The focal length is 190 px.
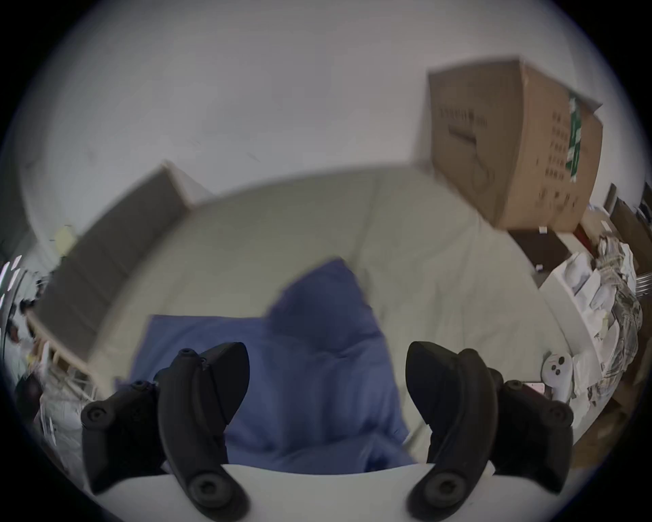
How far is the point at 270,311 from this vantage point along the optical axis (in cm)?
34.9

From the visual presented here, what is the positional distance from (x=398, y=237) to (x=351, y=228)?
12.5 centimetres

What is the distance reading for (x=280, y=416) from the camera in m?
0.21

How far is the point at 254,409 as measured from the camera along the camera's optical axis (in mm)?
216

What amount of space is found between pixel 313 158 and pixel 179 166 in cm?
86.7

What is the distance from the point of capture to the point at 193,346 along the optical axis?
0.31 metres

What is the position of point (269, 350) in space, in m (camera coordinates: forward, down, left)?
(0.282, 0.144, 0.091)

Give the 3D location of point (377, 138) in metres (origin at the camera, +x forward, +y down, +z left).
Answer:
(0.781, -0.586, -0.245)

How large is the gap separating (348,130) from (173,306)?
973mm

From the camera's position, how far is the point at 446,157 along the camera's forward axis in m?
0.62

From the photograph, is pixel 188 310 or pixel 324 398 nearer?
pixel 324 398

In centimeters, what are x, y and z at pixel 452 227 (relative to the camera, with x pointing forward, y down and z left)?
(43.3, -8.9, -33.5)

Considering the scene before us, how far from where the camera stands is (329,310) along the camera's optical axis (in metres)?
0.31

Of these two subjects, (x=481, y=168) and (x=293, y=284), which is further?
(x=481, y=168)

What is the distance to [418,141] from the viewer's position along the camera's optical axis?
0.76m

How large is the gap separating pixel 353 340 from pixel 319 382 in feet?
0.27

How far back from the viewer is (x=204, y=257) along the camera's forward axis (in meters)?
0.54

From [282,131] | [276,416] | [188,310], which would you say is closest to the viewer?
[276,416]

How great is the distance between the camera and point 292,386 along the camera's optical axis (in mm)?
237

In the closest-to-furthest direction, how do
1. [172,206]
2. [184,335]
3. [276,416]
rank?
1. [276,416]
2. [184,335]
3. [172,206]

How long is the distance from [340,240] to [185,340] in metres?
0.43

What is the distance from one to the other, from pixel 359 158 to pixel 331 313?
82.8cm

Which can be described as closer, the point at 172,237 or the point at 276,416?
the point at 276,416
